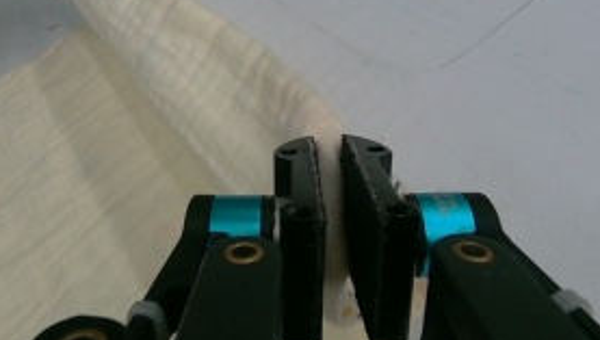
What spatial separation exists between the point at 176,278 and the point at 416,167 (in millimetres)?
139

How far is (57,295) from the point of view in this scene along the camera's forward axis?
20.1cm

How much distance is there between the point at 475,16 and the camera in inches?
9.13

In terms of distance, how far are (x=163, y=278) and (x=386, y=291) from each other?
0.036 meters

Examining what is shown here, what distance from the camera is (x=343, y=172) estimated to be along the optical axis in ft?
0.372

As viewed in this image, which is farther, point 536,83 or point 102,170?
point 102,170

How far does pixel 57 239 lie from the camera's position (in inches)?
8.59

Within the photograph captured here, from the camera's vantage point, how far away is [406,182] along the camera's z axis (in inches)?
7.48

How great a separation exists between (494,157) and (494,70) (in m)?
0.047

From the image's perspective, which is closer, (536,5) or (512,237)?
(512,237)

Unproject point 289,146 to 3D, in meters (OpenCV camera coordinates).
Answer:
(-0.003, -0.005, 0.106)

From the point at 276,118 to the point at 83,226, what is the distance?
0.398 ft

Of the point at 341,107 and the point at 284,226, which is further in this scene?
the point at 341,107

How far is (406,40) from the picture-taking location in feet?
0.768

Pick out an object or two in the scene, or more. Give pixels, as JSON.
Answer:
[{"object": "cloth", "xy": [178, 83]}]

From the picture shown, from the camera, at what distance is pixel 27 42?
327 mm

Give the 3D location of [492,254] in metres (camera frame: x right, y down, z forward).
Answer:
(0.028, 0.012, 0.070)

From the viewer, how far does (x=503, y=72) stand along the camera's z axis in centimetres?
20.9
